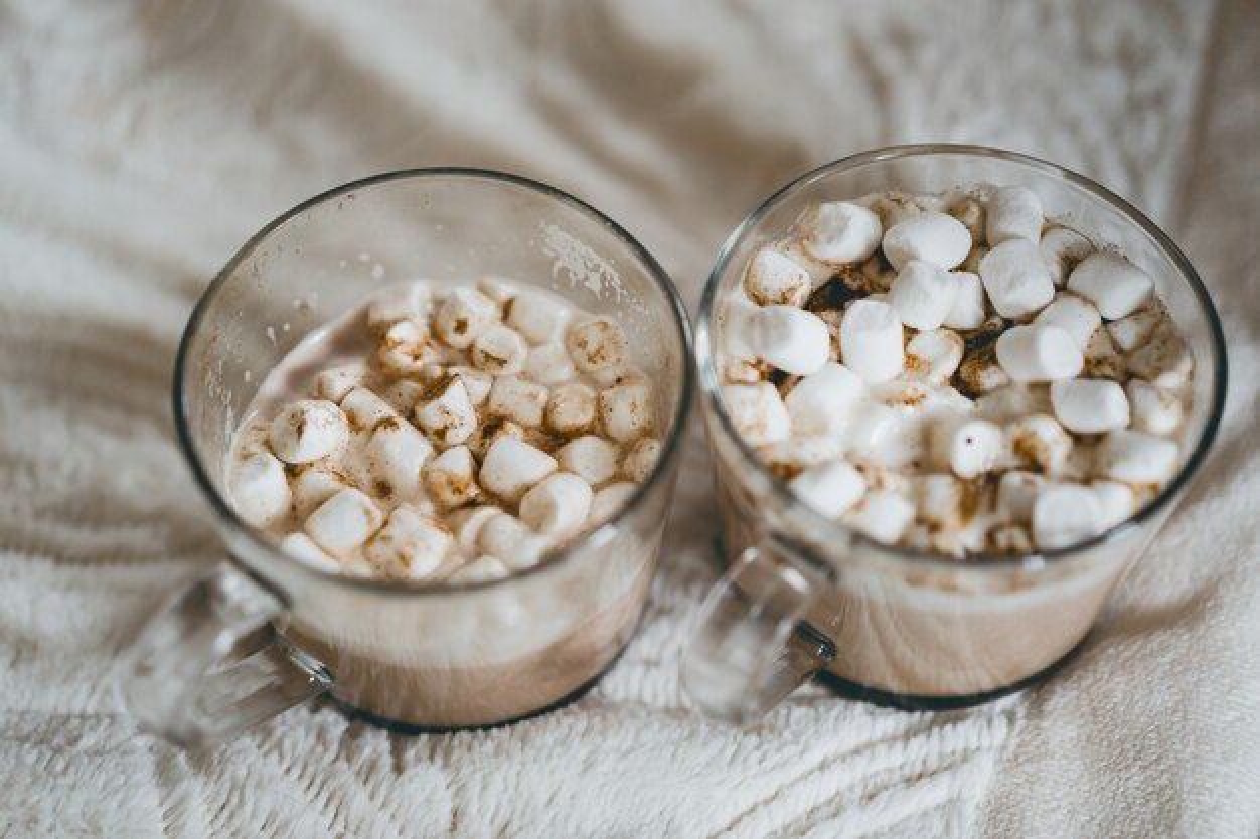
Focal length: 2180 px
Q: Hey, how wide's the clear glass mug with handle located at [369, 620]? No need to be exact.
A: approximately 4 inches
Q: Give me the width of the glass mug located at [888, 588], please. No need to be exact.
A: approximately 3 inches
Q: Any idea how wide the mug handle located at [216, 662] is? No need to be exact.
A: approximately 1 inch
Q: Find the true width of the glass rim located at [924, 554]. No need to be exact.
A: approximately 4 inches
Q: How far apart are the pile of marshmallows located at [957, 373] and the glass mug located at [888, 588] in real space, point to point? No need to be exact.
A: approximately 2 inches
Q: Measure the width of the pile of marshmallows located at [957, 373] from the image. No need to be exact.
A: approximately 3 inches
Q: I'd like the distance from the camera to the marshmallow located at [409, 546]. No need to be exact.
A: approximately 15 inches
